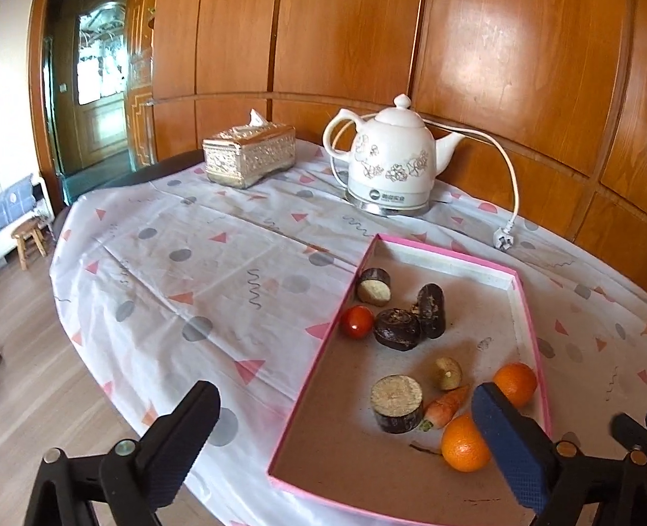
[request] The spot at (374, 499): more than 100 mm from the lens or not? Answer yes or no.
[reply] yes
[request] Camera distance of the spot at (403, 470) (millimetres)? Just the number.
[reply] 162
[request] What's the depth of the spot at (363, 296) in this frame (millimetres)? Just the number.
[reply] 293
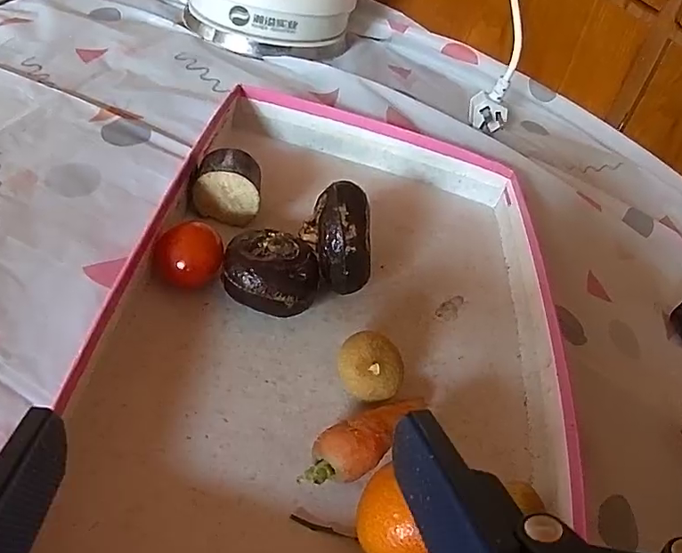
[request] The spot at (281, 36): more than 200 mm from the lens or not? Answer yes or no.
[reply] yes
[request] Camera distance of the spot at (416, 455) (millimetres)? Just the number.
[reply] 107
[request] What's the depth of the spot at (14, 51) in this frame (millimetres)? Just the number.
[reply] 341
